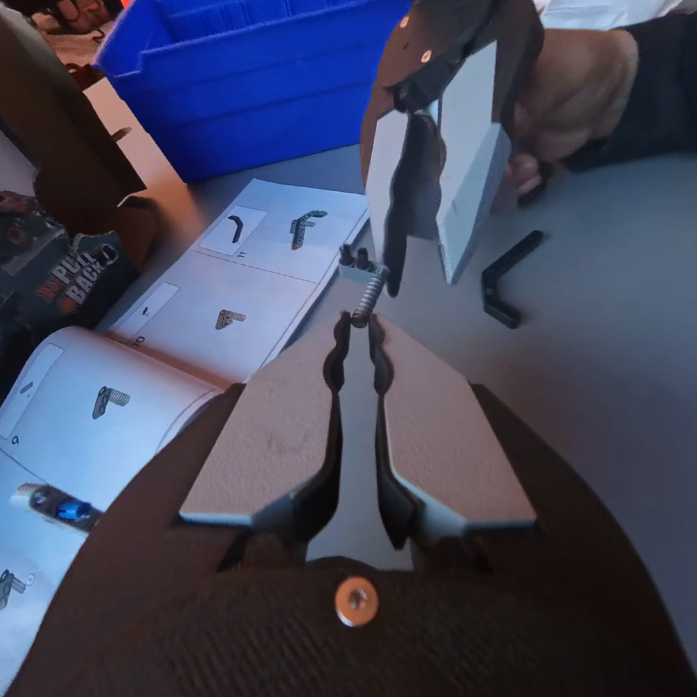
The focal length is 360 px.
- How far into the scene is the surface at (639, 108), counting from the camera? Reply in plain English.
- Somewhere near 234 mm.
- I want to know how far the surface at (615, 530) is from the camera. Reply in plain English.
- Roughly 60 mm.
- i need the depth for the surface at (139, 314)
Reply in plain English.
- 261 mm, roughly.
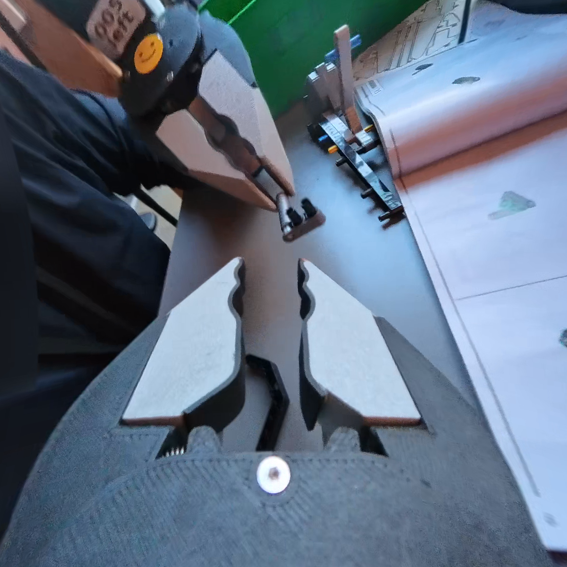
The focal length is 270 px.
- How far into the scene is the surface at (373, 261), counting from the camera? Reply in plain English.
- Somewhere near 185 mm.
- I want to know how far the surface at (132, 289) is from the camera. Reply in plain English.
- Roughly 324 mm.
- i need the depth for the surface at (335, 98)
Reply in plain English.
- 236 mm, roughly.
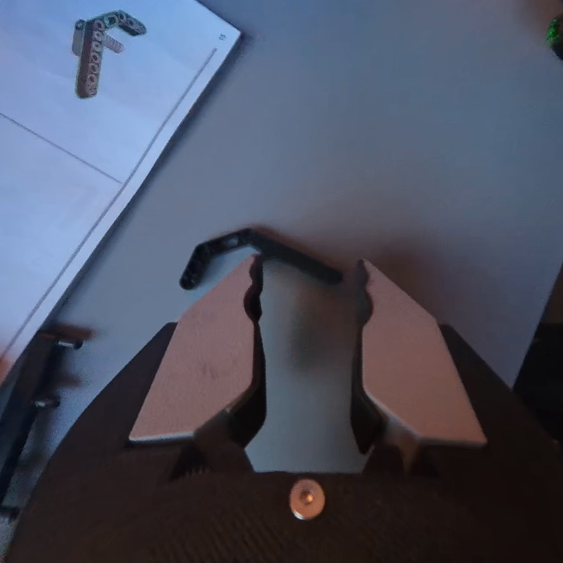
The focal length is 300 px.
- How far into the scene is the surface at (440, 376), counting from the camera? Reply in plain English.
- Somewhere near 71 mm.
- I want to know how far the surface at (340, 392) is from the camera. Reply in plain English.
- Roughly 158 mm.
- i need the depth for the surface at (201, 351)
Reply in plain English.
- 85 mm, roughly.
